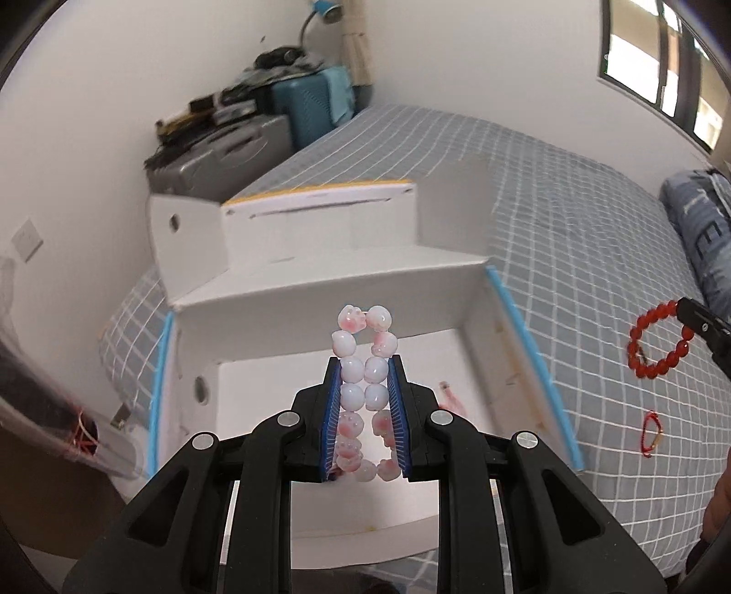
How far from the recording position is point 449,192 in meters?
0.35

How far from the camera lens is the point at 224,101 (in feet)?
2.19

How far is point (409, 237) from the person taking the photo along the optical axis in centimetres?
48.3

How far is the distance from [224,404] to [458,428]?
0.31 meters

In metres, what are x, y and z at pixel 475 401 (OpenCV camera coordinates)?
(0.131, 0.119, 0.297)

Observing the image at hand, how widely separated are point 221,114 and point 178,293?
72.5 cm

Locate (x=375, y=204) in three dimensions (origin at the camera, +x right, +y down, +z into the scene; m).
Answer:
(0.020, -0.163, 0.461)

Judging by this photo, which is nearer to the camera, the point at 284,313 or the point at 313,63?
the point at 284,313

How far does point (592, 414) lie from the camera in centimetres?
26.1

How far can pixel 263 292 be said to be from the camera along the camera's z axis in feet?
0.82

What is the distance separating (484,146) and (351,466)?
1.01m

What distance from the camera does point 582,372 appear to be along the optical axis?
304mm

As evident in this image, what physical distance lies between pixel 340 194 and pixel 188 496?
1.513ft

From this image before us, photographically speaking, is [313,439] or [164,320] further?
[164,320]

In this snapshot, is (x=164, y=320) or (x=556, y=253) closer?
(x=164, y=320)

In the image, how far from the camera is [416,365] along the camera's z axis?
1.078 feet

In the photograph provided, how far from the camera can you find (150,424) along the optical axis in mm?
163
